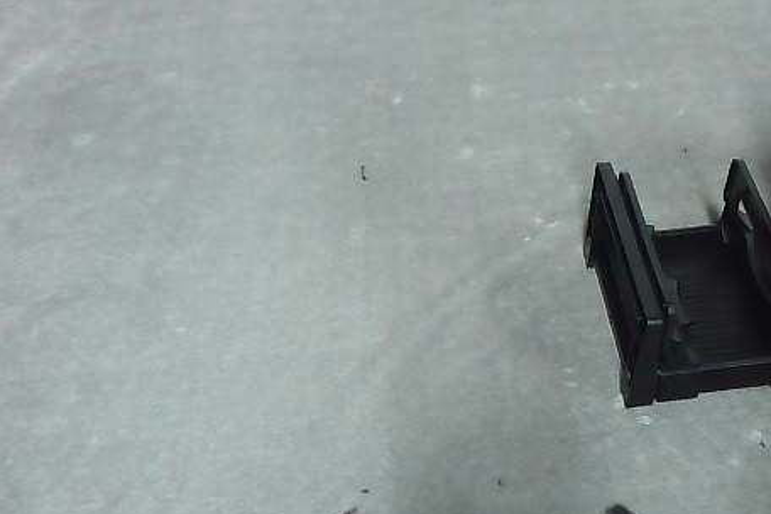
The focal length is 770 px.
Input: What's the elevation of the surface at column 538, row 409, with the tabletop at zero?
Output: about 0.0 inches
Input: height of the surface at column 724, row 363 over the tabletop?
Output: about 0.8 inches
